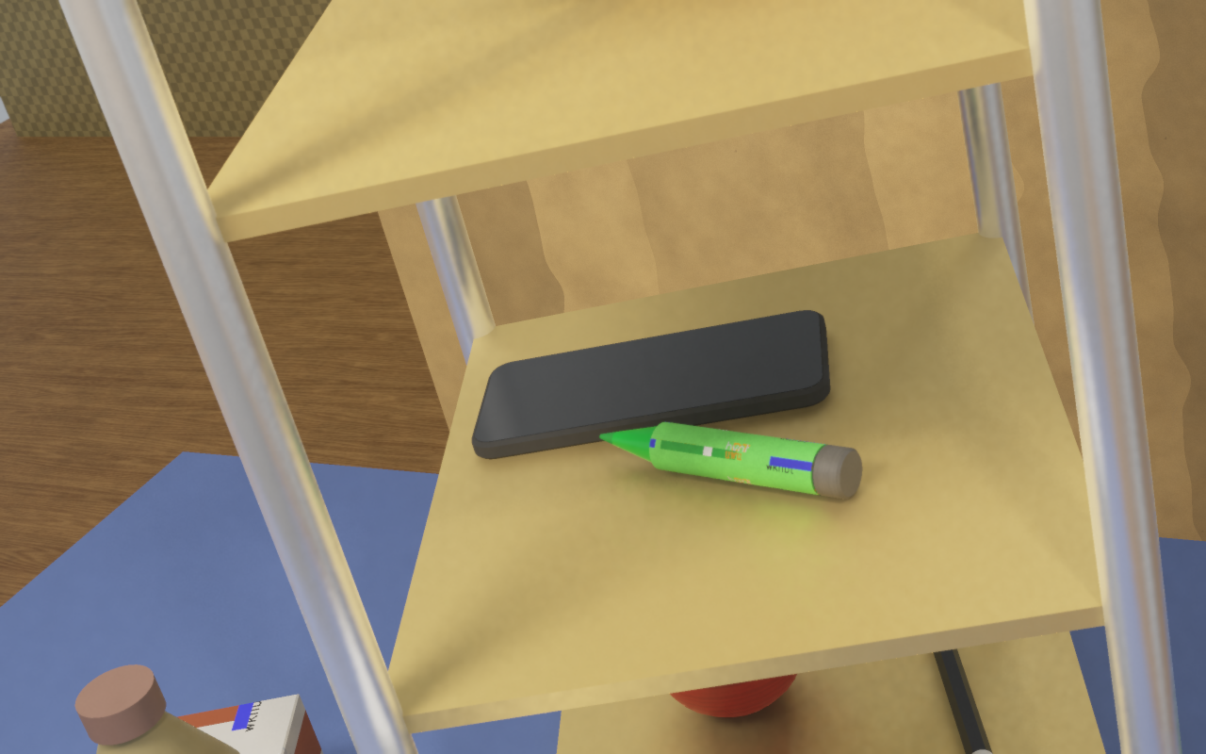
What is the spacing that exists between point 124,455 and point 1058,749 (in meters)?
2.896

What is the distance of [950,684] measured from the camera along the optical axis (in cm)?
77.3

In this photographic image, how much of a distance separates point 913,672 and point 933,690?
0.65 inches

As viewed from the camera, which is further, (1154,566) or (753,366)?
(753,366)

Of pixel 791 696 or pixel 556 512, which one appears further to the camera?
pixel 791 696

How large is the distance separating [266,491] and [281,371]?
3.106 meters

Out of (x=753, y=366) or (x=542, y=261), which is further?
(x=542, y=261)

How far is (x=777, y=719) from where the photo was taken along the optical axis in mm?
795

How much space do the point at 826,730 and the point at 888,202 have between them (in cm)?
48.2

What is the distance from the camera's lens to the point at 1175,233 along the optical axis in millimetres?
1078

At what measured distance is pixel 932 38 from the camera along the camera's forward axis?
1.541 feet

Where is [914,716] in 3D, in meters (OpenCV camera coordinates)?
(0.139, 0.152, 0.775)

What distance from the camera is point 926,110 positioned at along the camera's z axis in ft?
3.657

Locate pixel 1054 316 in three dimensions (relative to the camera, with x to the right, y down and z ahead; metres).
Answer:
(0.300, -0.040, 1.149)

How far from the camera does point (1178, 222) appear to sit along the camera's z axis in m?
1.074

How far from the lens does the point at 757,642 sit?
1.815 feet

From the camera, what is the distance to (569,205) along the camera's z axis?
51.00 inches
